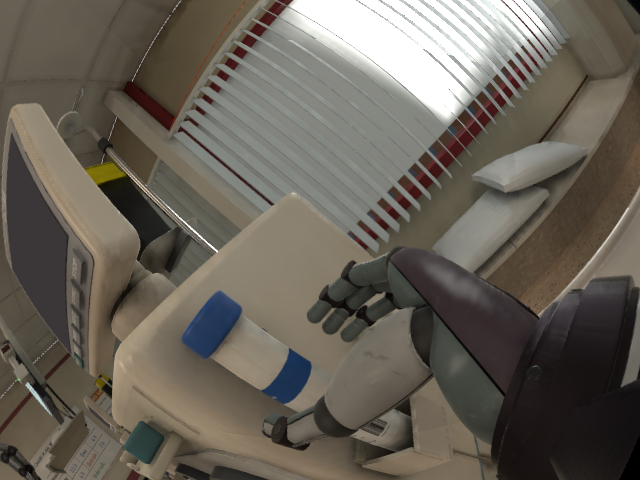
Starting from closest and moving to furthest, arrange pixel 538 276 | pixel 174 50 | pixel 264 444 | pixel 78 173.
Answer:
pixel 264 444, pixel 78 173, pixel 538 276, pixel 174 50

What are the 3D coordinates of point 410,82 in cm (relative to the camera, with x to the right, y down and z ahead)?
(48.1, -83.7, 112.0)

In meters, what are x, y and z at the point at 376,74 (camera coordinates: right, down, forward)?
(0.299, -0.876, 1.133)

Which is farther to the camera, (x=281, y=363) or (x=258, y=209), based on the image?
(x=258, y=209)

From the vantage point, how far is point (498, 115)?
3.491 feet

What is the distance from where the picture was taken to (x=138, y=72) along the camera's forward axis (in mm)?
1225

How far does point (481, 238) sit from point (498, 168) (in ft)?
1.084

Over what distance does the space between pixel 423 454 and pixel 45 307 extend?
1.788 ft

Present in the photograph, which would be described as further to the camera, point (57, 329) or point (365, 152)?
point (365, 152)

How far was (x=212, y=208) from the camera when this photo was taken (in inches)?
55.26

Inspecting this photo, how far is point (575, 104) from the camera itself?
34.37 inches

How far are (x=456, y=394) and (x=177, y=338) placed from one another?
8.10 inches

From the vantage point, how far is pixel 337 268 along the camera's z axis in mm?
485

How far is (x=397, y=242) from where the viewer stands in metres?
1.444

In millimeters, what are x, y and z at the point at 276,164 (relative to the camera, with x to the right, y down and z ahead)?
(-219, -380, 1236)

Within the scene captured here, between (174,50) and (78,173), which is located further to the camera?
(174,50)

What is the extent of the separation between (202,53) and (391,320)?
5.758ft

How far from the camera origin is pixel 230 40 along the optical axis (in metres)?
1.001

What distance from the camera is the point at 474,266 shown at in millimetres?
1017

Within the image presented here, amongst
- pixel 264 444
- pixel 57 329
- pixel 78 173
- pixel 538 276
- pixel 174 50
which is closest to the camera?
pixel 264 444

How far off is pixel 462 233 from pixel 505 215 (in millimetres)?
237

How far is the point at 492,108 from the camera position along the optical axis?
1023 millimetres

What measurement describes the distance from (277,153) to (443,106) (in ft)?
3.173
